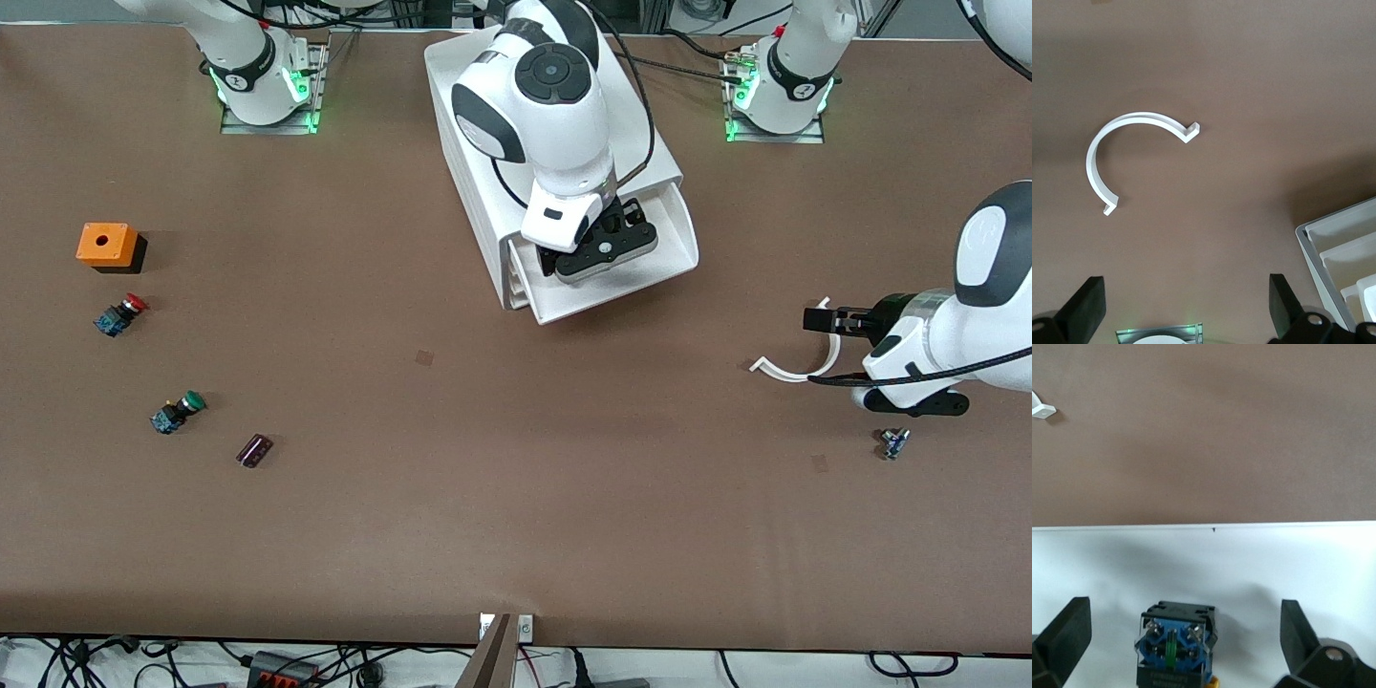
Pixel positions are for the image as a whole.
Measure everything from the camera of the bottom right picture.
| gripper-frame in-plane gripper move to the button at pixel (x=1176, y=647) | 0.2 inches left / 0.7 inches down |
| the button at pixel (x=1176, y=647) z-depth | 6.2 inches |
